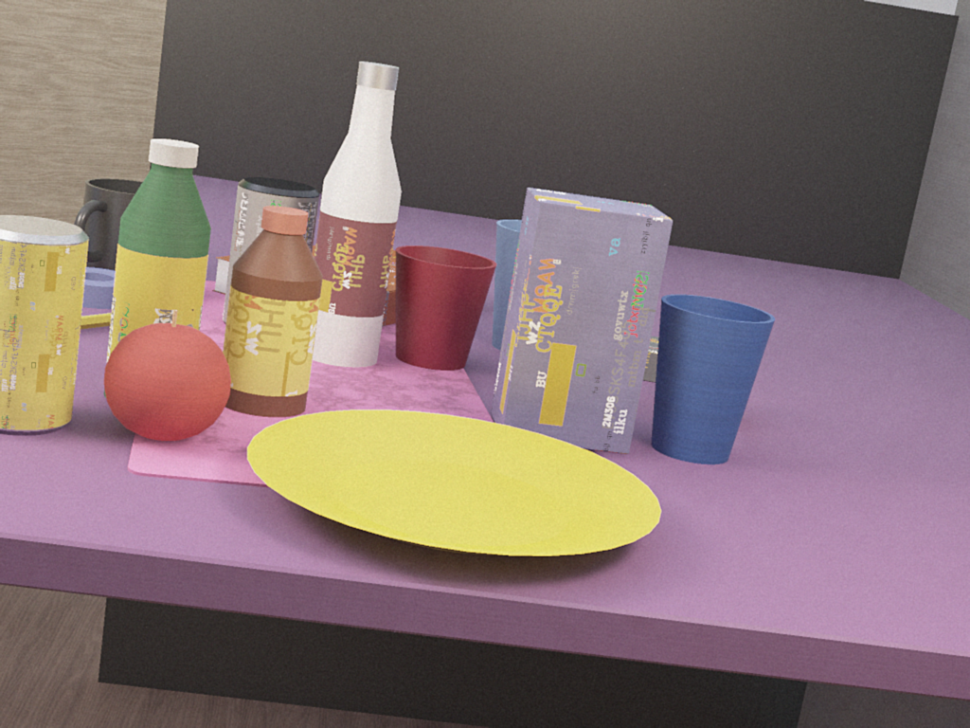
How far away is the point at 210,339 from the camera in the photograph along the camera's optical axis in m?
0.893

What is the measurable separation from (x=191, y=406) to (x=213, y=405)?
0.016 m

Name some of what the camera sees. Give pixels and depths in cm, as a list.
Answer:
- bottle (273,318): 95.8 cm
- box (580,318): 99.4 cm

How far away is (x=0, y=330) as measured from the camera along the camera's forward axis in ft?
2.779

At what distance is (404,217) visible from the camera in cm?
194.5

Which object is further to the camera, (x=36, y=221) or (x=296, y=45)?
(x=296, y=45)

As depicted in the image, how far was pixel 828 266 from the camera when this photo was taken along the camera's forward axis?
2.101m

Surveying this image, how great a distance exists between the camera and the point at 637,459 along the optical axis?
3.355 feet

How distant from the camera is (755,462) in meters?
1.062

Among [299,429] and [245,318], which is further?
[245,318]

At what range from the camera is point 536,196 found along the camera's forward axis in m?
0.992

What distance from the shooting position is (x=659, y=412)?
1042mm

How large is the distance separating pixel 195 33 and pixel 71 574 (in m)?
1.370

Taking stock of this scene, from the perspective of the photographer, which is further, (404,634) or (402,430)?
(404,634)

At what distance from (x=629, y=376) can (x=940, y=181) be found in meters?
1.162

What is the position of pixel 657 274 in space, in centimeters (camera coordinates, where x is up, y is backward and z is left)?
(6.1, -99.2, -11.8)

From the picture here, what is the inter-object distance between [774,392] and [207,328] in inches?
19.48

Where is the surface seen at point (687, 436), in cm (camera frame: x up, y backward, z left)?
(-5.1, -102.9, -14.3)
